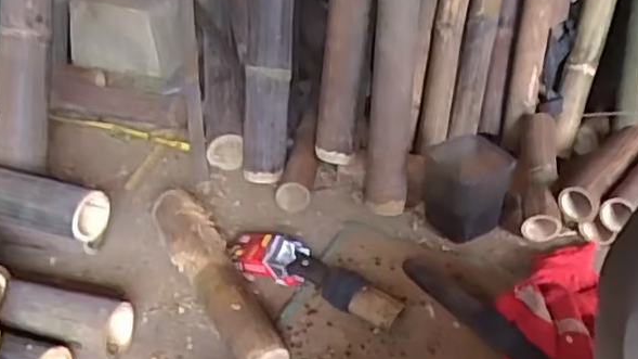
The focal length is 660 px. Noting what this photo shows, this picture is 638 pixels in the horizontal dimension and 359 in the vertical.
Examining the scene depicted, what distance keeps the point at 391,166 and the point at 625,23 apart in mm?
538

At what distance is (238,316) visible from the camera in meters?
0.777

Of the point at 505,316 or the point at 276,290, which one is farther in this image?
the point at 276,290

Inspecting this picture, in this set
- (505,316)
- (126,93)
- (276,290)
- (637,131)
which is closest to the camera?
(505,316)

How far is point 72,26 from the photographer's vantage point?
1.418 meters

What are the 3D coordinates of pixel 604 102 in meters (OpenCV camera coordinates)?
(0.523, -0.141, 1.187)

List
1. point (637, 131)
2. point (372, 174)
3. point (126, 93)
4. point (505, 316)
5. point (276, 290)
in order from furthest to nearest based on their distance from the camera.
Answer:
1. point (126, 93)
2. point (637, 131)
3. point (372, 174)
4. point (276, 290)
5. point (505, 316)

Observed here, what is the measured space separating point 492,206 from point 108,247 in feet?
1.831

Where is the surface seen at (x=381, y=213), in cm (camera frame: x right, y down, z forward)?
(9.7, 5.2, 100.9)

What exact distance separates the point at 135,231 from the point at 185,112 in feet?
0.998

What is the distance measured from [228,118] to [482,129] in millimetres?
449

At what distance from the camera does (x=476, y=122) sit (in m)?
1.171

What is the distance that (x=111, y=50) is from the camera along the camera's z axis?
4.689 feet

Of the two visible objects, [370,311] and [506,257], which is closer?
[370,311]

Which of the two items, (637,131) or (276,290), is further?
(637,131)

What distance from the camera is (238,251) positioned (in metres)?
0.917

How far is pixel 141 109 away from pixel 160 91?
0.245 feet

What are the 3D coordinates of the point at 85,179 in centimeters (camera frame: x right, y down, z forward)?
(-39.2, 0.2, 114.3)

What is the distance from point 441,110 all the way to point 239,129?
0.352 metres

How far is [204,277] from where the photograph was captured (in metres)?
0.815

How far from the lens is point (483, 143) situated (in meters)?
1.016

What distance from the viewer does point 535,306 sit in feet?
2.531

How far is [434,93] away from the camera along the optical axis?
45.92 inches
